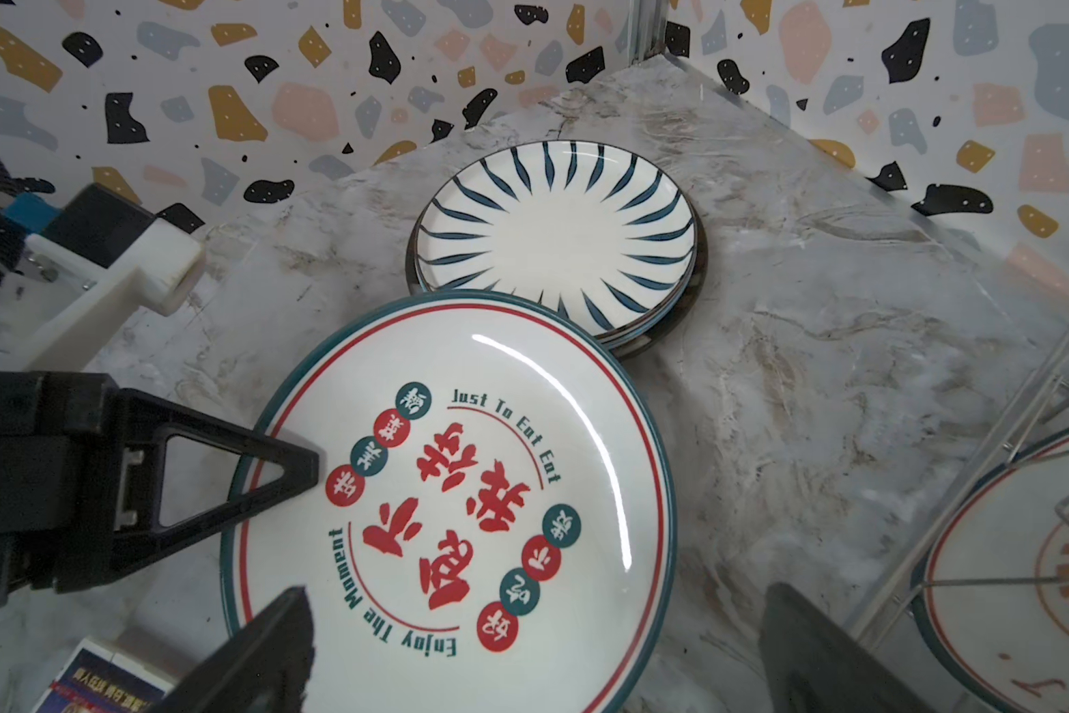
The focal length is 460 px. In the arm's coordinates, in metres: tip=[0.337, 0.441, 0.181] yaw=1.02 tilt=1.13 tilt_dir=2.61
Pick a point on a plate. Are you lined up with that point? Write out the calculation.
Plate: pixel (478, 548)
Spot straight below the gripper: (551, 673)
Gap right in the image: about -0.034 m
Gap up in the image: about 0.046 m
Image right, in the arm's axes = (cos(yaw), sin(yaw)) = (cos(1.02), sin(1.02)) = (0.523, 0.852)
Image up, in the arm's axes = (-sin(yaw), cos(yaw)) = (-0.852, 0.523)
Move = gap right * image right + gap up * image up = -0.034 * (0.523, 0.852) + 0.046 * (-0.852, 0.523) = (-0.057, -0.005) m
New position = tip + move = (0.337, 0.441) + (-0.057, -0.005) = (0.280, 0.436) m
Length of the move = sqrt((-0.057)^2 + (-0.005)^2) = 0.057 m
Lined up (within 0.02 m)? 0.057 >= 0.02, so no
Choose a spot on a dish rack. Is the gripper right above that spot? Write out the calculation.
Dish rack: pixel (1056, 392)
Spot straight below the gripper: (551, 673)
Gap right in the image: about 0.317 m
Gap up in the image: about 0.132 m
Image right, in the arm's axes = (cos(yaw), sin(yaw)) = (cos(1.02), sin(1.02)) = (0.523, 0.852)
Image up, in the arm's axes = (-sin(yaw), cos(yaw)) = (-0.852, 0.523)
Move = gap right * image right + gap up * image up = 0.317 * (0.523, 0.852) + 0.132 * (-0.852, 0.523) = (0.053, 0.339) m
New position = tip + move = (0.337, 0.441) + (0.053, 0.339) = (0.390, 0.780) m
Length of the move = sqrt(0.053^2 + 0.339^2) = 0.343 m
Lined up (within 0.02 m)? 0.343 >= 0.02, so no
